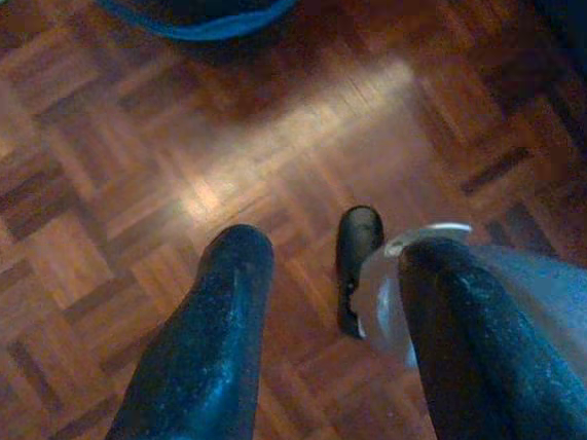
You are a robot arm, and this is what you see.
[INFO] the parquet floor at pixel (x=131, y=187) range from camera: 65.1 cm
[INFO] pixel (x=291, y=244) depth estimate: 64.1 cm
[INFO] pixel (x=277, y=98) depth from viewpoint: 65.0 cm
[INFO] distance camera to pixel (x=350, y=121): 64.7 cm
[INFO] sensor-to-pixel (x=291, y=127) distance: 64.9 cm
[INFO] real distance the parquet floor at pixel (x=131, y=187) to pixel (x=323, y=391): 43.5 cm
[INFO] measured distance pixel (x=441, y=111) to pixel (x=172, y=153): 42.9 cm
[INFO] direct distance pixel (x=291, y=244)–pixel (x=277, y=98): 23.0 cm
